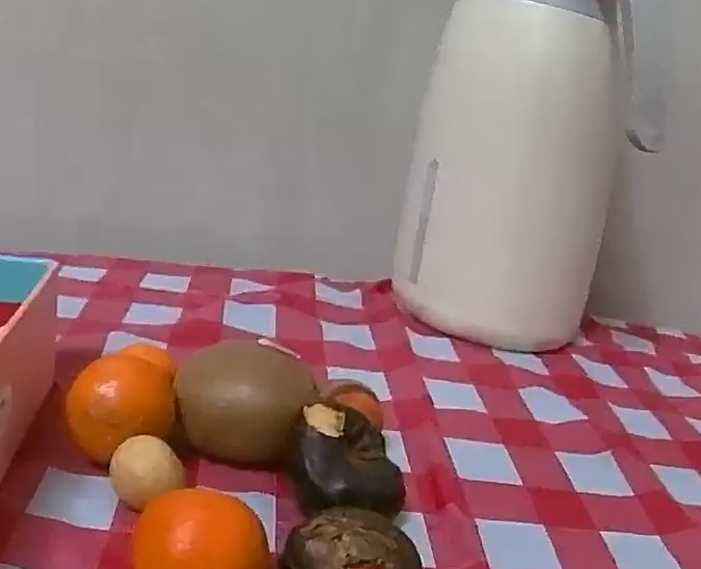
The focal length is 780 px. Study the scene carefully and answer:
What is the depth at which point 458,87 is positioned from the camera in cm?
44.9

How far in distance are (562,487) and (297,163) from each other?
322 mm

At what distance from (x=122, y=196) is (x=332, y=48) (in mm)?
188

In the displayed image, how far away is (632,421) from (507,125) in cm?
17.7

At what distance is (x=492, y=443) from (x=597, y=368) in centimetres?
15.7

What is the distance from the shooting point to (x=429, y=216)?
0.470 m

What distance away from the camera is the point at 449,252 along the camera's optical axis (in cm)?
46.4

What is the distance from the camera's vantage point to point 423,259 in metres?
0.476

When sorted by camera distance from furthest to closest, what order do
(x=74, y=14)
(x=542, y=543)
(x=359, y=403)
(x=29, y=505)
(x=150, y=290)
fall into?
(x=74, y=14), (x=150, y=290), (x=359, y=403), (x=542, y=543), (x=29, y=505)

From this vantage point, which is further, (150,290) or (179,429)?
(150,290)

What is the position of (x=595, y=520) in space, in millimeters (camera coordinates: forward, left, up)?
(301, -104, -92)

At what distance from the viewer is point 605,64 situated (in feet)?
1.406

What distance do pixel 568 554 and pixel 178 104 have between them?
0.406 meters

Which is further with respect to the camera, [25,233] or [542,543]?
[25,233]

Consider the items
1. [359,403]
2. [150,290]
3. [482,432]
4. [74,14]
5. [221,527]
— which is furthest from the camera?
[74,14]

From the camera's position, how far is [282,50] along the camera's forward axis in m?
0.538

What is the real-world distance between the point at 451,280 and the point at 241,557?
29.2 centimetres

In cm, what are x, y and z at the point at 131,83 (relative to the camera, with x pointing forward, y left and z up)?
(53.2, 15.0, 15.0)

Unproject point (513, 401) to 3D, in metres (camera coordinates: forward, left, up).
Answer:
(0.402, -0.087, -0.059)

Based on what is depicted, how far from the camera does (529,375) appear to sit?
43.7 cm

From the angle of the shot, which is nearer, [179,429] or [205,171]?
[179,429]

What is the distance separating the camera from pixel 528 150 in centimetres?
43.7

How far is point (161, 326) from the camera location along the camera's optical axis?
1.348 ft
